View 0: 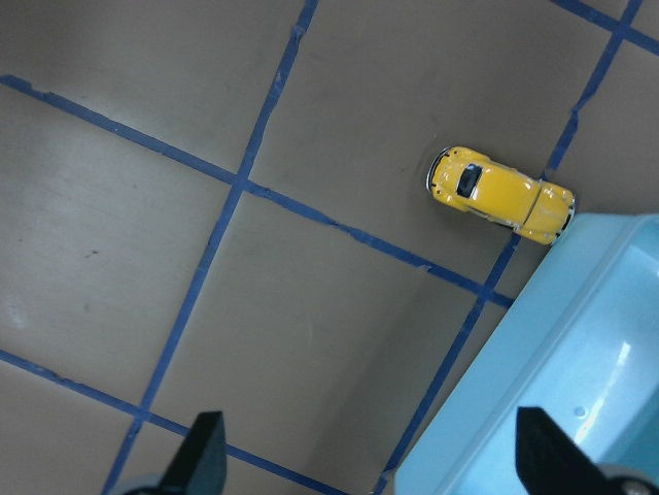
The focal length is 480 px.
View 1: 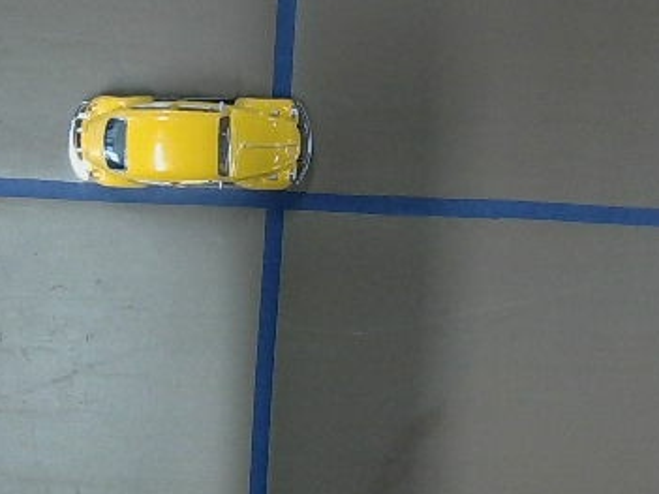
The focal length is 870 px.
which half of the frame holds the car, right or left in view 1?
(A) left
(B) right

(A) left

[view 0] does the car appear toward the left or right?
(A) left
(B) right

(B) right

